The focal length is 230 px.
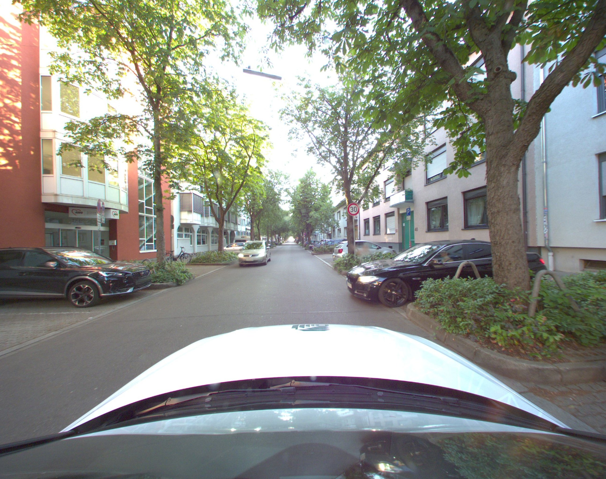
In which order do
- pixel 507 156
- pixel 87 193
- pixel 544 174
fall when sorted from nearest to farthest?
1. pixel 507 156
2. pixel 544 174
3. pixel 87 193

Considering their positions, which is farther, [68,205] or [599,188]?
[68,205]

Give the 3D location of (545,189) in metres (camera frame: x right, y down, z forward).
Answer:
(8.18, -1.65, 7.79)

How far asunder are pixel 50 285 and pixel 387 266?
855 cm

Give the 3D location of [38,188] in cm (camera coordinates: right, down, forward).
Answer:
(-1192, -218, 1007)

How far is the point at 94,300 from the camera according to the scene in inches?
230

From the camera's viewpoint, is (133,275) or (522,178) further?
(522,178)

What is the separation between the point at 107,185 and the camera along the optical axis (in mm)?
12036

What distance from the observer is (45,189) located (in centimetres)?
1024

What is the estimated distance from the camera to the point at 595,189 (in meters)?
6.64

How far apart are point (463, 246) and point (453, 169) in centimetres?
183

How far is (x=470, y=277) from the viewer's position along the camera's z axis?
12.6 feet

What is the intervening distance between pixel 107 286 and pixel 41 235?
798cm

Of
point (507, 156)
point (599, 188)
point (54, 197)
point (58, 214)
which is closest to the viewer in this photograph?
point (507, 156)

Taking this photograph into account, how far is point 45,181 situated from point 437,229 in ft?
66.7

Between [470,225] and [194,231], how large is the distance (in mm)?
25273

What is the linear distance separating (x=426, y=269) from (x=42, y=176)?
15.8 metres

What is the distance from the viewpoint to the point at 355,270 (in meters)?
5.81

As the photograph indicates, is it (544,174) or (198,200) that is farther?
(198,200)

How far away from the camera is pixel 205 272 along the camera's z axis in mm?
11862

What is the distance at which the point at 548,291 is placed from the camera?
324 centimetres

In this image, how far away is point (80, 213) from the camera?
11.6m

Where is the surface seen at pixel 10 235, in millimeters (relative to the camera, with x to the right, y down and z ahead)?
(-11771, -115, 9008)
